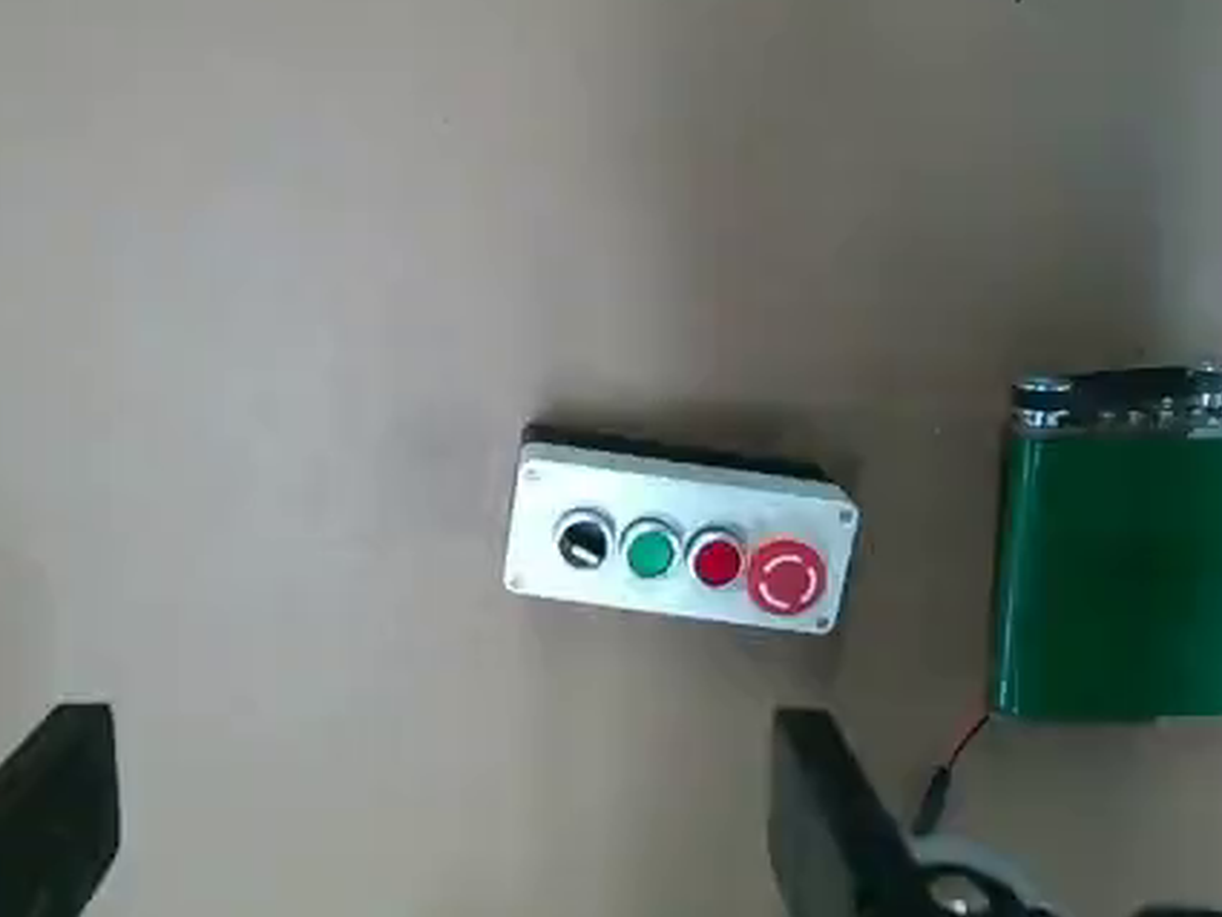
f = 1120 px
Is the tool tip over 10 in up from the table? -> yes
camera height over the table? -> 23.4 in
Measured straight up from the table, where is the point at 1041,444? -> 2.4 in
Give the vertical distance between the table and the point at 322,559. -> 0.0 in
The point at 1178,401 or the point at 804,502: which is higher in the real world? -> the point at 804,502
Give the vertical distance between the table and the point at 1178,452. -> 2.4 in
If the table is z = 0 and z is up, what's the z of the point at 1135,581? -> 2.4 in
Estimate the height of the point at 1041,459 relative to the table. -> 2.4 in
